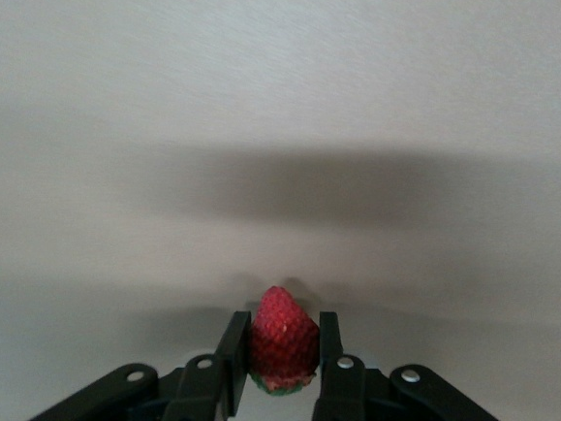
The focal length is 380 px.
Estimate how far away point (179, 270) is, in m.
0.16
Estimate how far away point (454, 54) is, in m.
0.14
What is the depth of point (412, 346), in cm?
16.9
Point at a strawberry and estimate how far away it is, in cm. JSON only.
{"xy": [284, 347], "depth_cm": 13.8}
